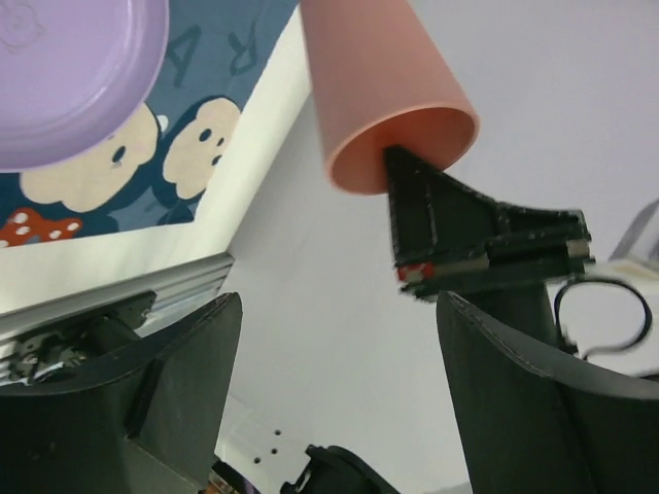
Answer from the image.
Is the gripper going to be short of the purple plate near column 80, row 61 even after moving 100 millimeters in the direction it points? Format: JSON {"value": true}
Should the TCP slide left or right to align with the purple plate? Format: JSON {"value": "left"}
